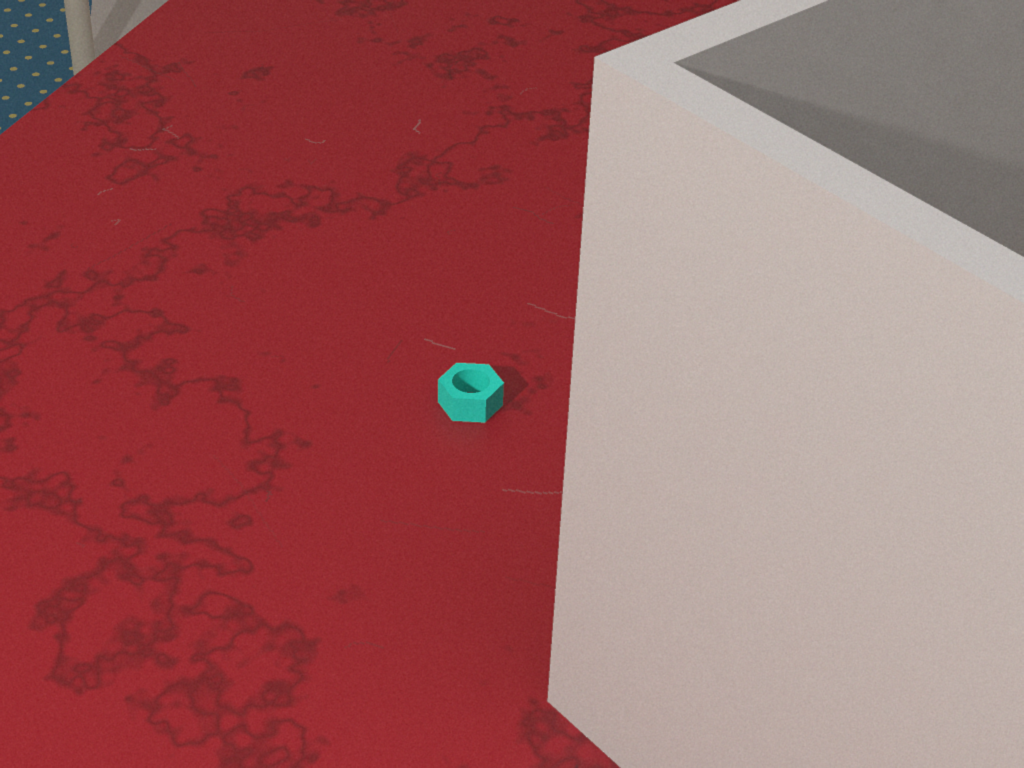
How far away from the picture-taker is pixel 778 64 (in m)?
0.333

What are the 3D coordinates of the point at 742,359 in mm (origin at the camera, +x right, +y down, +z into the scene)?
(41, -4, 313)

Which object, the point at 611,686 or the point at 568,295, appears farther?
the point at 568,295

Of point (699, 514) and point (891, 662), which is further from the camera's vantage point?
point (699, 514)

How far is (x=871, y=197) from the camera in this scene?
0.915 ft

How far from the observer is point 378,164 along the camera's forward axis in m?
0.602

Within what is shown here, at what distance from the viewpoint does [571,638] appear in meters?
0.398

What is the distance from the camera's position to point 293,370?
512mm

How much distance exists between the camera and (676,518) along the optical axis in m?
0.348

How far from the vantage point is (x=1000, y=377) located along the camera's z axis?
26.7 centimetres

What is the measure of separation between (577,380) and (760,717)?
7.6cm

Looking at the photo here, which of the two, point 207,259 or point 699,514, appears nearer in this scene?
point 699,514

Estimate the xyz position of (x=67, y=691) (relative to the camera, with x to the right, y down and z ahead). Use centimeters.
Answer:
(-10.4, 7.2, 41.5)

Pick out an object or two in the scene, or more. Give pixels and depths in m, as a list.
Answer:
- nut [470, 392]: 0.507 m

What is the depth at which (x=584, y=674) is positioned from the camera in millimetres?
400

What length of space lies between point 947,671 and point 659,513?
0.071 m

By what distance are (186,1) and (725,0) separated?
0.701 ft
